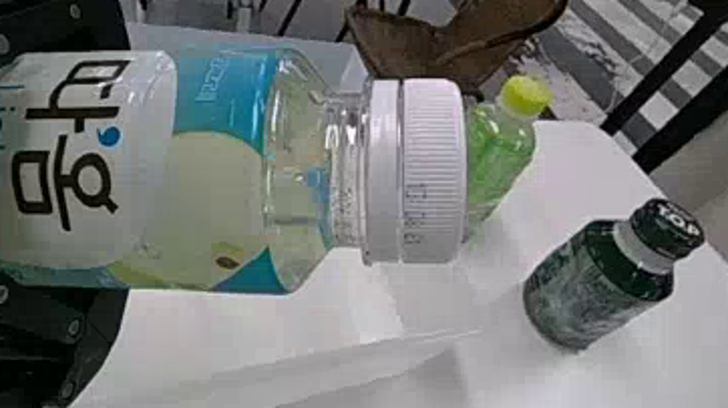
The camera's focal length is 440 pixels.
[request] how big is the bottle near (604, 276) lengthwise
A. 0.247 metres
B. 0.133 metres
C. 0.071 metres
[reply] B
